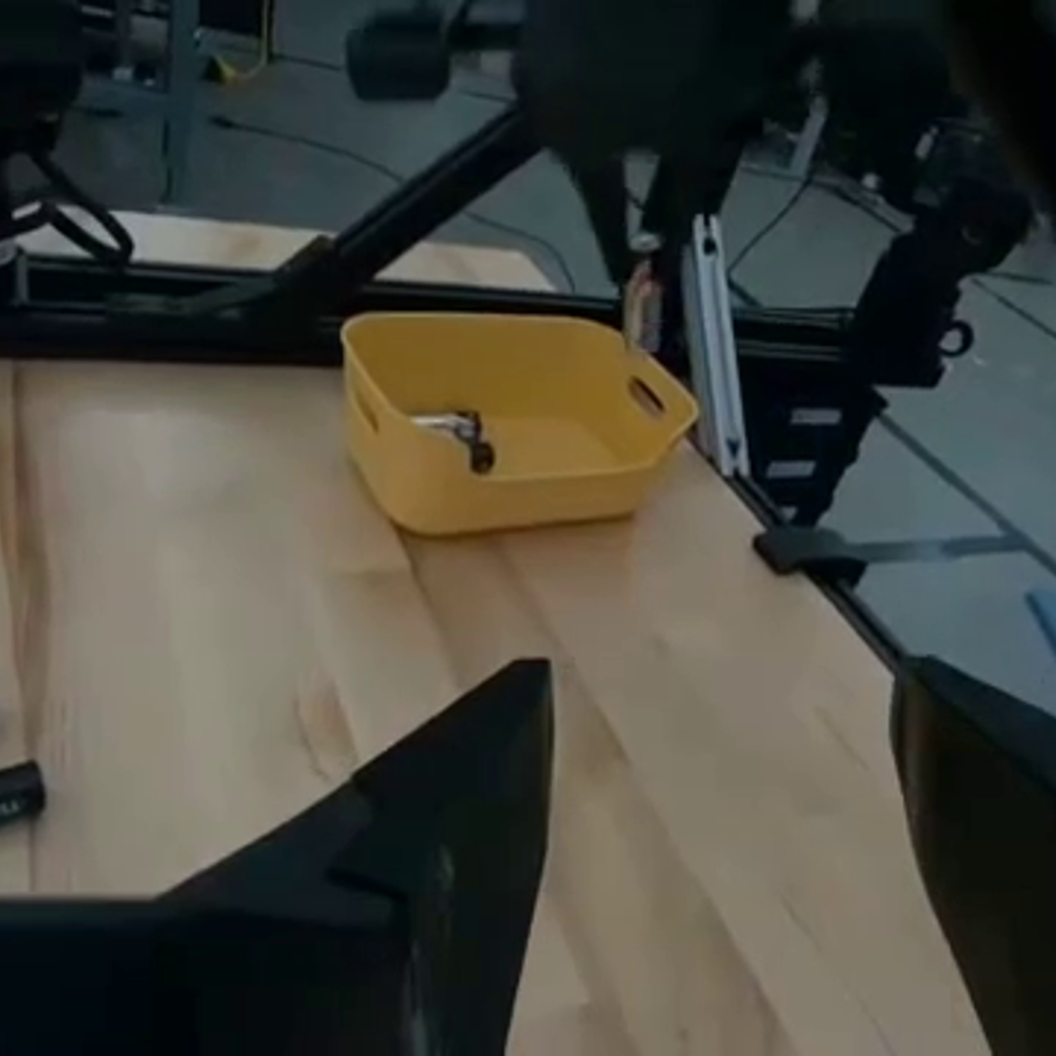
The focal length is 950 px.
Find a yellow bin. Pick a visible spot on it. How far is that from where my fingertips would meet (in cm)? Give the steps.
Where the fingertips would meet: at (716, 702), depth: about 11.0 cm
Yellow bin: at (585, 412), depth: about 51.4 cm
Forward = object depth - fingertip depth = 51.4 - 11.0 = 40.4 cm
Right of the fingertips: about -3.3 cm
Down from the fingertips: about -8.6 cm
Straight-line distance = sqrt(forward^2 + right^2 + down^2) = sqrt(40.4^2 + (-3.3)^2 + (-8.6)^2) = 41.4 cm
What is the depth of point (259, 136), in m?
3.140
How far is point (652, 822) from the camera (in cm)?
32.6
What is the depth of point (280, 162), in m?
3.027
